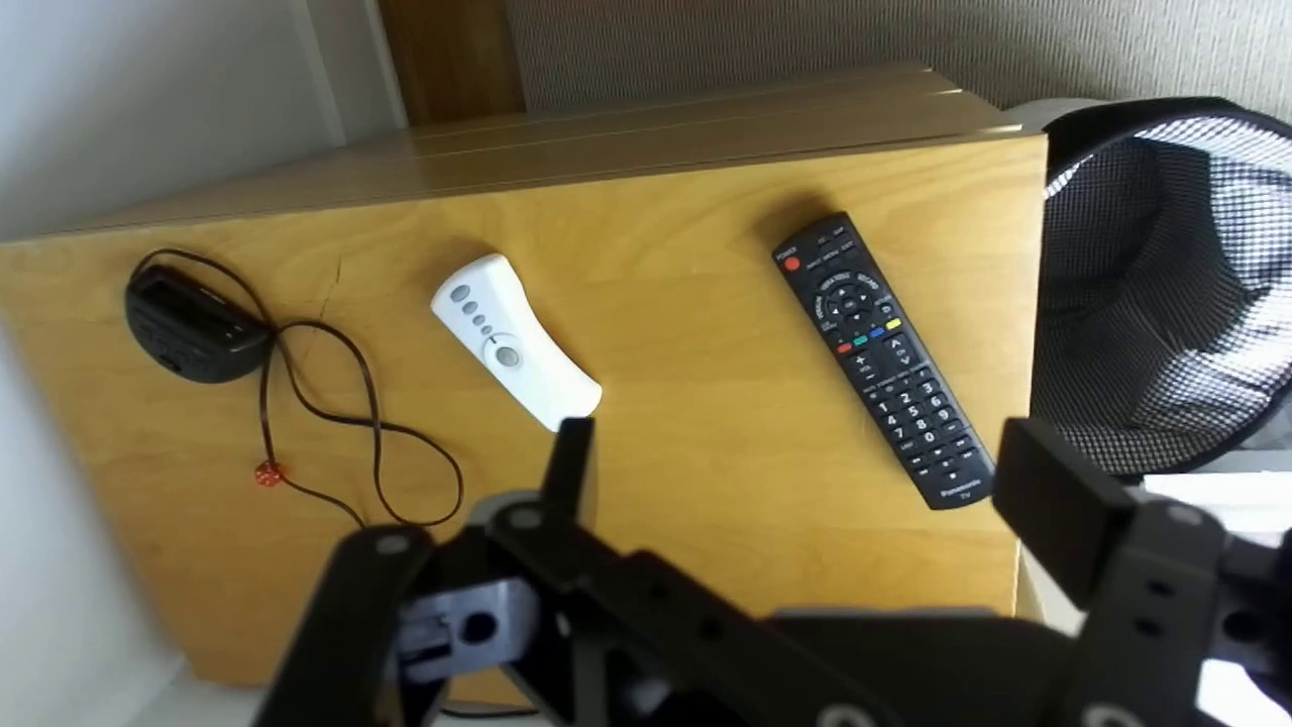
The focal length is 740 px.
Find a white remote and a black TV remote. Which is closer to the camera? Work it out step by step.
White remote: at (481, 309), depth ≈ 48.9 cm
Black TV remote: at (823, 258), depth ≈ 43.6 cm
Comparison: 43.6 < 48.9
Closer to the camera: black TV remote
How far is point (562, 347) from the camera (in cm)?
52.2
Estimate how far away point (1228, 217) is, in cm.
90.5
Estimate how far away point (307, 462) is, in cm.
62.8
